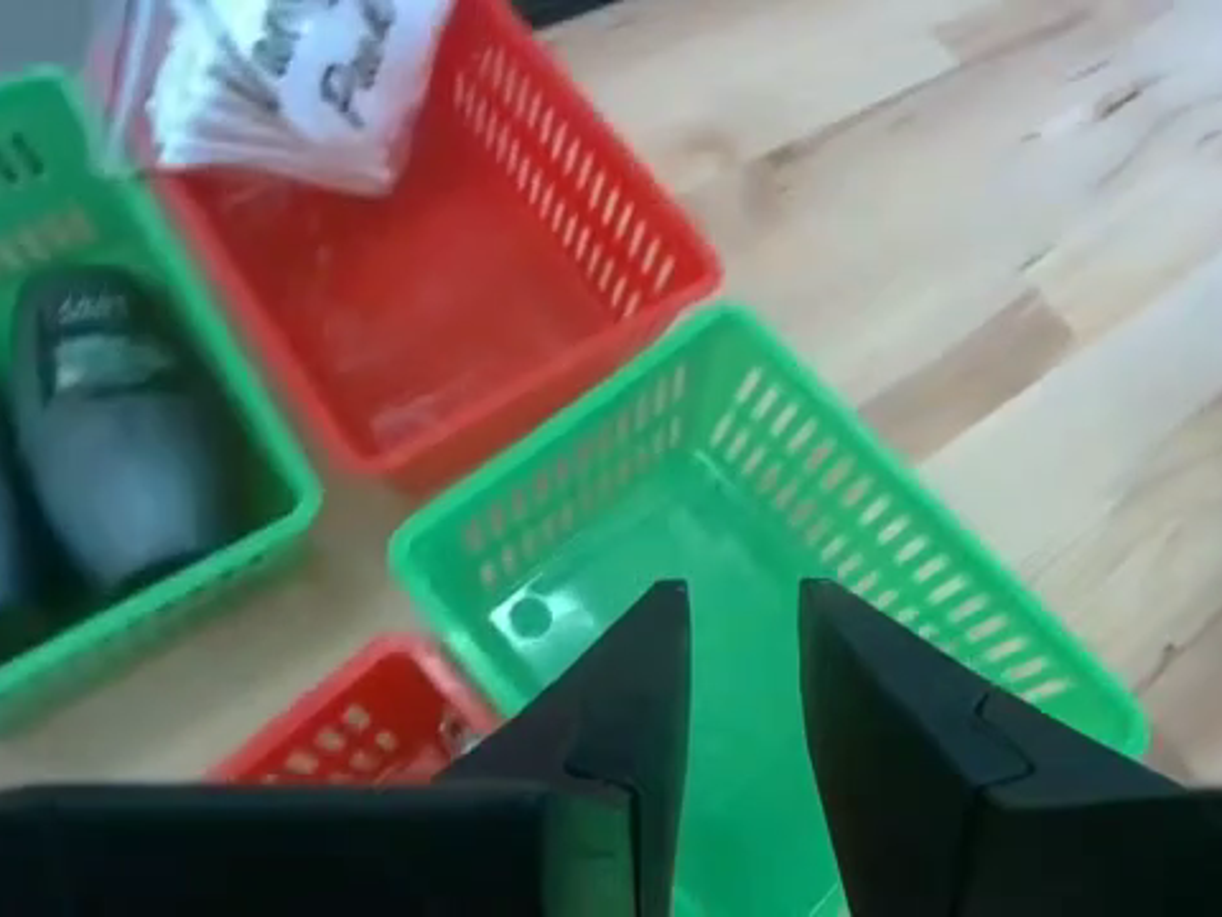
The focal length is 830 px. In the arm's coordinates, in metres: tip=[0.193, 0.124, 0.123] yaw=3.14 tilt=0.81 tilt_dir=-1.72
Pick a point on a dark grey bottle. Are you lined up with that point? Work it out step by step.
Dark grey bottle: at (110, 419)
Going straight down, the gripper lands at: (649, 743)
Offset right in the picture ≈ -0.138 m
Offset up in the picture ≈ 0.068 m
Picture right, in the arm's axes = (cos(yaw), sin(yaw)) = (cos(3.14), sin(3.14)) = (-1.000, 0.002)
Picture up, in the arm's axes = (-sin(yaw), cos(yaw)) = (-0.002, -1.000)
Move = offset right × picture right + offset up × picture up = -0.138 × (-1.000, 0.002) + 0.068 × (-0.002, -1.000) = (0.138, -0.068) m
Goal = tip + move = (0.193, 0.124) + (0.138, -0.068) = (0.331, 0.056) m
Length of the move = √(0.138² + (-0.068)²) = 0.154 m
Lined up (within 0.02 m)? 0.154 ≥ 0.02, so no
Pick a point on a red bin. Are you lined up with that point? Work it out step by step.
Red bin: at (446, 301)
Going straight down, the gripper lands at: (649, 743)
Offset right in the picture ≈ -0.069 m
Offset up in the picture ≈ 0.137 m
Picture right, in the arm's axes = (cos(yaw), sin(yaw)) = (cos(3.14), sin(3.14)) = (-1.000, 0.002)
Picture up, in the arm's axes = (-sin(yaw), cos(yaw)) = (-0.002, -1.000)
Move = offset right × picture right + offset up × picture up = -0.069 × (-1.000, 0.002) + 0.137 × (-0.002, -1.000) = (0.069, -0.137) m
Goal = tip + move = (0.193, 0.124) + (0.069, -0.137) = (0.262, -0.013) m
Length of the move = √(0.069² + (-0.137)²) = 0.153 m
Lined up (within 0.02 m)? 0.153 ≥ 0.02, so no
